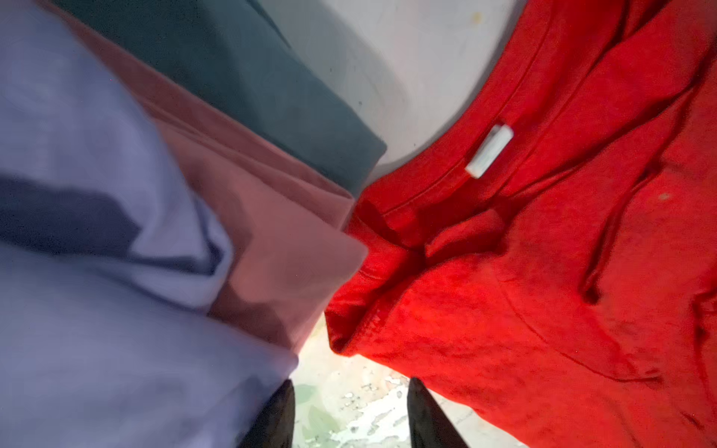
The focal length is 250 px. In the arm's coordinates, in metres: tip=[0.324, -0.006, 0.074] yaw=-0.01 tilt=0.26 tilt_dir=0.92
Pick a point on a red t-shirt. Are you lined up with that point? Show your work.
Red t-shirt: at (543, 270)
Going straight down, the gripper lands at: (337, 294)
Gap right in the image ≈ 0.125 m
Gap up in the image ≈ 0.012 m
Image right, in the arm's axes = (cos(yaw), sin(yaw)) = (cos(-0.01), sin(-0.01)) = (1.000, -0.010)
Image up, in the arm's axes = (-sin(yaw), cos(yaw)) = (0.010, 1.000)
Move = gap right × image right + gap up × image up = 0.125 × (1.000, -0.010) + 0.012 × (0.010, 1.000) = (0.125, 0.011) m
Target = tip + move = (0.324, -0.006) + (0.125, 0.011) = (0.449, 0.005) m
Length of the move = √(0.125² + 0.011²) = 0.125 m
Lined up (within 0.02 m)? 0.125 ≥ 0.02, so no
